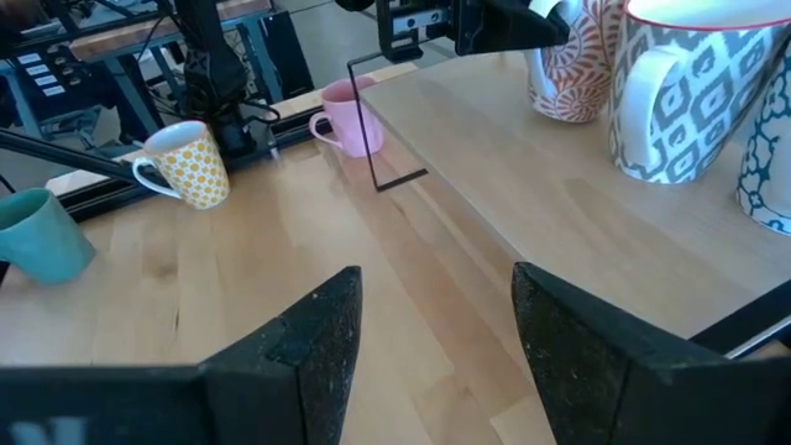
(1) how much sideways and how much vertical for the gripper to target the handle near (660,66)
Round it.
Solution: right: 14 centimeters, up: 6 centimeters
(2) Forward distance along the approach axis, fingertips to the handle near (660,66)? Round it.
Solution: 14 centimeters
